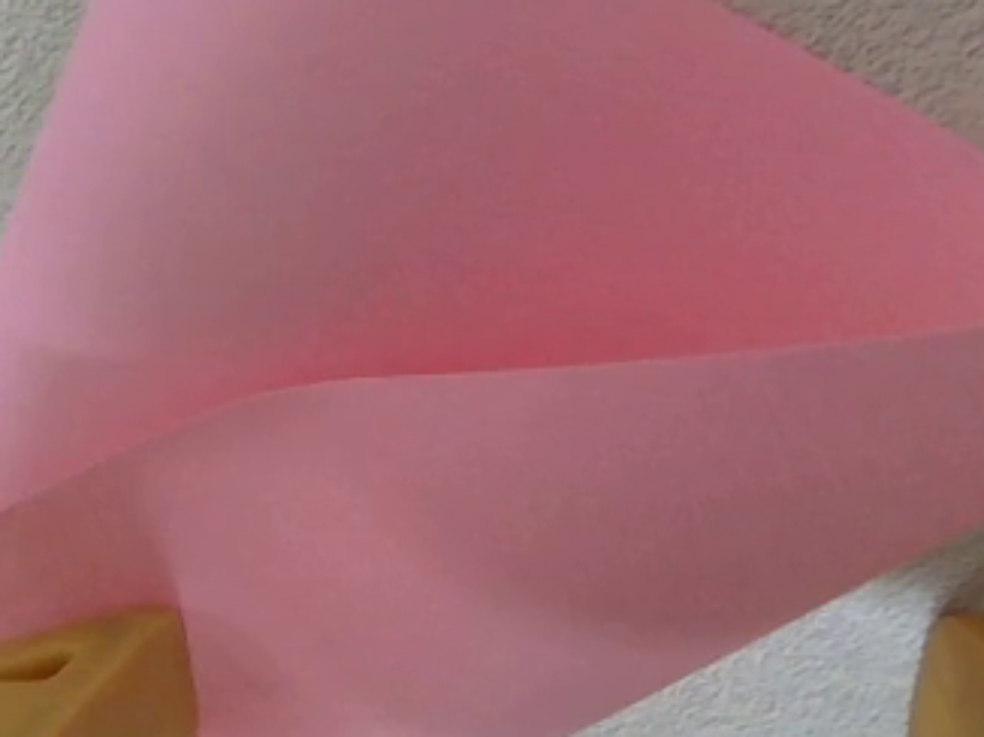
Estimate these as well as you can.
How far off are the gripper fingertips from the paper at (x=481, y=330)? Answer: My estimate: 1.2 inches.
